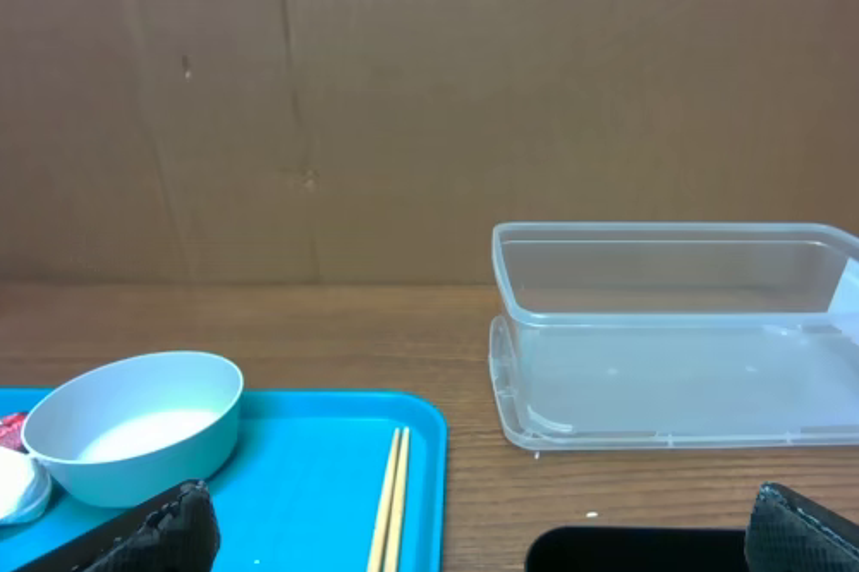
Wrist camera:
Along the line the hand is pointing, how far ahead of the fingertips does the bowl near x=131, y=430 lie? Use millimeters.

242 mm from the fingertips.

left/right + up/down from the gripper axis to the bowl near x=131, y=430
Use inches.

The gripper should go 9.6 in left and 6.6 in down.

